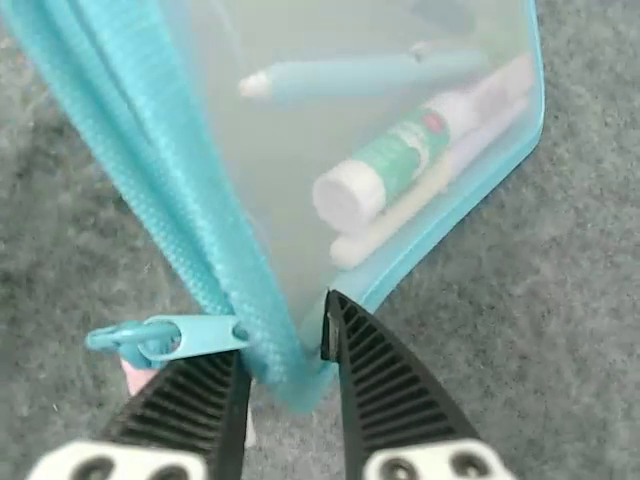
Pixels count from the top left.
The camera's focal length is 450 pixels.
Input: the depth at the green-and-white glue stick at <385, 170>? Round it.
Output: The camera is 17 centimeters from the green-and-white glue stick at <385, 170>.
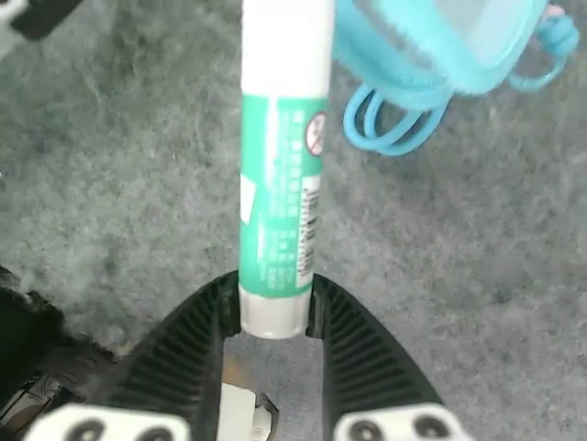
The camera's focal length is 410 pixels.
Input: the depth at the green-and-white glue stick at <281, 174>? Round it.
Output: The camera is 10 centimeters from the green-and-white glue stick at <281, 174>.
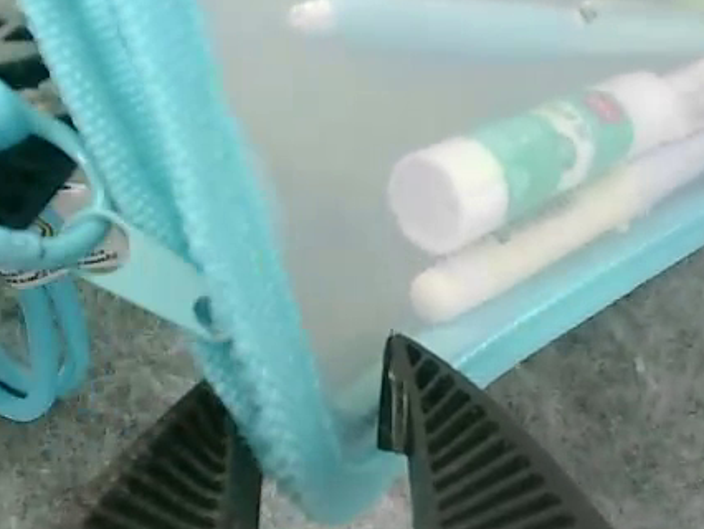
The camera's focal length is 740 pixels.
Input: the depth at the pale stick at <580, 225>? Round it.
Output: The camera is 18 centimeters from the pale stick at <580, 225>.
